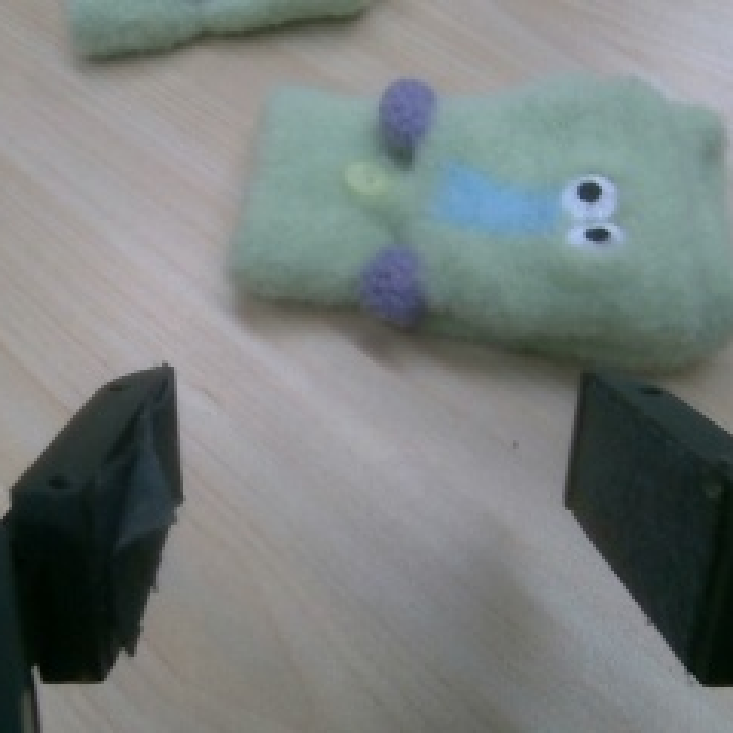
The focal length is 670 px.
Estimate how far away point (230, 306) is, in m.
0.16
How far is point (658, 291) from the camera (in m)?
0.13
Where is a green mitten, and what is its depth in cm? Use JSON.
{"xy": [511, 218], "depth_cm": 13.9}
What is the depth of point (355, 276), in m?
0.14
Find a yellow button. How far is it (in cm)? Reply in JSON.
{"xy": [364, 175], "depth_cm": 15.1}
